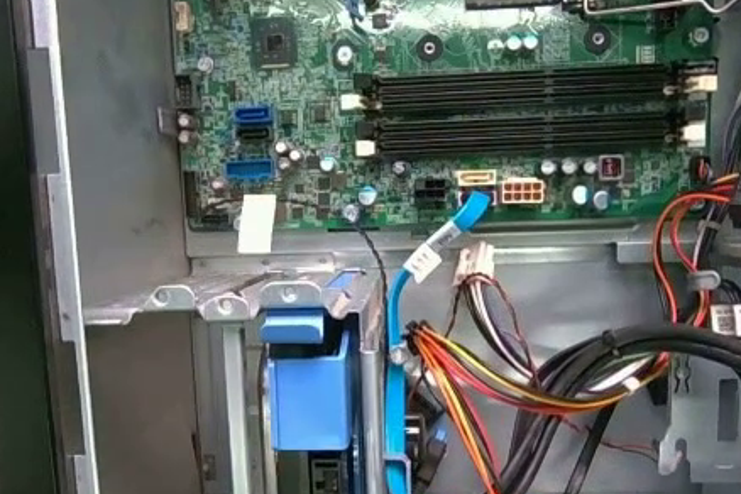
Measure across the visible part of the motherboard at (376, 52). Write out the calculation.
Actual span ≈ 24.7 cm
Edge pixels: (174, 55), (714, 49)
Span in the image = √((714 − 174)² + (55 − 49)²) = 540 px
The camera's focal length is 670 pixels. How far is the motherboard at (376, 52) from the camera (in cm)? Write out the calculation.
Depth = focal length × actual span / span in the image = 670 × 24.7 / 540 = 30.6 cm
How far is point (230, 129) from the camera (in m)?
0.319
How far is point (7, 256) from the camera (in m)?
0.173
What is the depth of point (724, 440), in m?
0.274
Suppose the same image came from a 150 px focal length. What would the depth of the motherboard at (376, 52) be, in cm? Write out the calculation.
Depth = focal length × actual span / span in the image = 150 × 24.7 / 540 = 6.9 cm
